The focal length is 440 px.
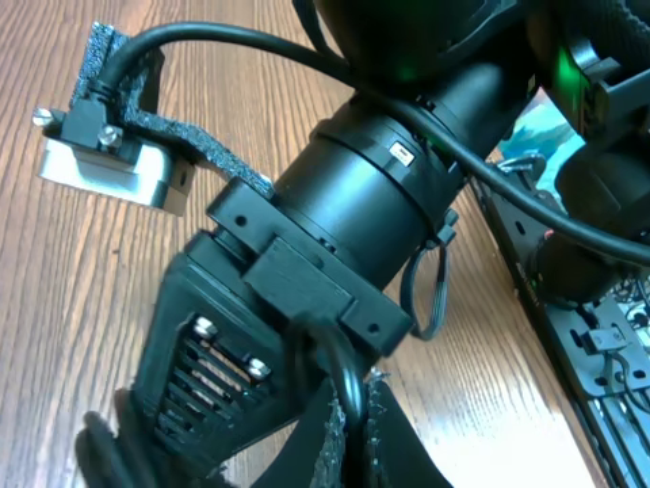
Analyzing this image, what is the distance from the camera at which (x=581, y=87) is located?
0.14 metres

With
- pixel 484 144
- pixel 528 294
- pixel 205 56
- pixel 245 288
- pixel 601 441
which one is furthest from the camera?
pixel 205 56

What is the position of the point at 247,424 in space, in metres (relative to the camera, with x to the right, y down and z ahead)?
(-0.025, 0.059, 0.145)

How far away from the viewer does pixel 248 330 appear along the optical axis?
134 millimetres

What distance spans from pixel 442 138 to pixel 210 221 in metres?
0.29

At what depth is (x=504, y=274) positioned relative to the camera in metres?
0.39

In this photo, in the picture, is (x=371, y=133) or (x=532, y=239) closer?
(x=371, y=133)

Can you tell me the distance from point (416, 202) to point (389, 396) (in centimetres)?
7.8

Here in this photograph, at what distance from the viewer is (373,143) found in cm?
14.3

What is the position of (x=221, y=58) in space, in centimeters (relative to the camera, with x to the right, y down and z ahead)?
(-12.4, -22.4, 54.4)

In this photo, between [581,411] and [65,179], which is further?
[581,411]

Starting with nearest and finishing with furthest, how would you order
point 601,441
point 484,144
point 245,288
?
point 245,288 → point 484,144 → point 601,441

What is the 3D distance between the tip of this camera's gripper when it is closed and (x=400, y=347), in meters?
0.26

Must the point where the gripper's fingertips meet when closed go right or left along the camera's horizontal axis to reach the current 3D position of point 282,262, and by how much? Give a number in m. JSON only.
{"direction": "left", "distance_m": 0.018}

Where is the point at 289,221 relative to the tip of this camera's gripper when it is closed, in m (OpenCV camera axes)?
(-0.017, -0.040, 0.027)

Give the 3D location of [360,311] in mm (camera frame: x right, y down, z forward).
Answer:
(10, 18, 120)

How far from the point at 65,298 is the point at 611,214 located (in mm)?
383

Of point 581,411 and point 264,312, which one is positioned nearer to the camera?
point 264,312

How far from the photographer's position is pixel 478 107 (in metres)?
0.15

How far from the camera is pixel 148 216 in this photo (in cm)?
39.6

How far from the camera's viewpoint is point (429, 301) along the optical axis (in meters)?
0.37

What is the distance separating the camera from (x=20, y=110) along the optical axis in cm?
45.9

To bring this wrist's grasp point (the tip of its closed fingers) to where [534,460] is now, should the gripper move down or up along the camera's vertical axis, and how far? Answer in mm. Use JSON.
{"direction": "down", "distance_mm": 120}

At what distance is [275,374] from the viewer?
0.14 meters

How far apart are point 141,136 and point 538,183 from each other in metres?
0.42

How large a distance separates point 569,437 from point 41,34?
0.68m

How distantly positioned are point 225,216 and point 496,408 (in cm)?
28.6
